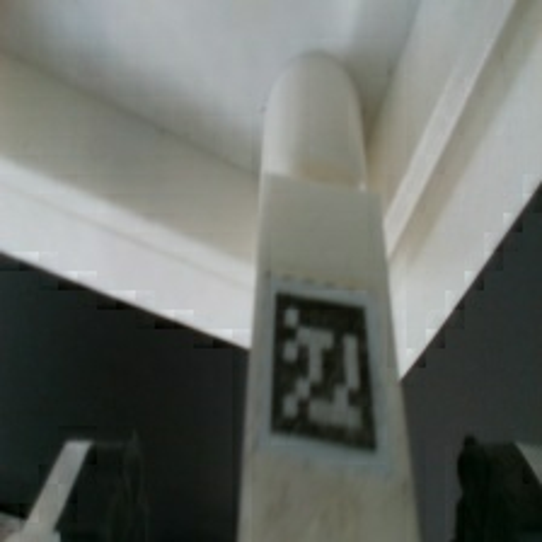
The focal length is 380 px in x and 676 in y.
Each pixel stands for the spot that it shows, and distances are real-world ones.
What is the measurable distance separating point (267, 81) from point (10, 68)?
8.4cm

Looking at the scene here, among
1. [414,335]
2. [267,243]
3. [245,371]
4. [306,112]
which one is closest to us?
[267,243]

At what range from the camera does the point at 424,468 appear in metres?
0.251

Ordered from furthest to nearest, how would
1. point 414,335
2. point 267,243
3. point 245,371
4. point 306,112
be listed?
point 245,371, point 414,335, point 306,112, point 267,243

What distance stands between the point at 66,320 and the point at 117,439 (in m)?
0.074

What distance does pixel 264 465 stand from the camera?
71mm

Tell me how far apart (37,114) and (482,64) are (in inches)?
5.10

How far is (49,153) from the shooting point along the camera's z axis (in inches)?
4.69

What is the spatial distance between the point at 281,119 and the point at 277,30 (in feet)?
0.054

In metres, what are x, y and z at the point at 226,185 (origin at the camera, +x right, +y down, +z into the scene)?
(-0.018, -0.017, 0.138)

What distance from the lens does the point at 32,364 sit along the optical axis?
214mm

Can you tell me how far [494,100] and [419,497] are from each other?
21.5 cm

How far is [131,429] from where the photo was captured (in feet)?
0.800

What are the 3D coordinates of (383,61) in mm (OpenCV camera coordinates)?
(35, -37, 122)

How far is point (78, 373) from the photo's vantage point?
21.7 cm

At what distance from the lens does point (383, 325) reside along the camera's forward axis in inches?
3.37

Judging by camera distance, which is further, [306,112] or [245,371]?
[245,371]

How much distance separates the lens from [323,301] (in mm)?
86

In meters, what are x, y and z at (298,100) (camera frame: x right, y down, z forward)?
(0.007, -0.028, 0.115)

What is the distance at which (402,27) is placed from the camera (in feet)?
0.383

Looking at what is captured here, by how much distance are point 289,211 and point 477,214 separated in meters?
0.059

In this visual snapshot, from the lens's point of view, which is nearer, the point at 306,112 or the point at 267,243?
the point at 267,243

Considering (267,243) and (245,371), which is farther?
(245,371)
